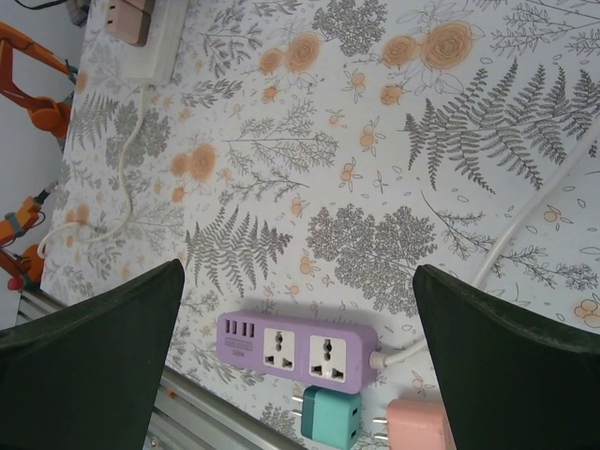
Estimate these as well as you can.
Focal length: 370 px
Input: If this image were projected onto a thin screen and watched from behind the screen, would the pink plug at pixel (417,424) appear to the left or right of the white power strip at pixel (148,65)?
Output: left
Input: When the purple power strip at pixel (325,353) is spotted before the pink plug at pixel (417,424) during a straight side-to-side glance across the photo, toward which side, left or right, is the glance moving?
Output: right
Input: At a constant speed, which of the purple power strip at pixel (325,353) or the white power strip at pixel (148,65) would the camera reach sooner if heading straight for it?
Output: the purple power strip
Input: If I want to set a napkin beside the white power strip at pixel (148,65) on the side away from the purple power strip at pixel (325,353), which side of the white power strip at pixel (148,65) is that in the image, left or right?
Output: left
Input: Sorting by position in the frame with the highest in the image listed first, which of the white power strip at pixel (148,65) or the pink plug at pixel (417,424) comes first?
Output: the white power strip
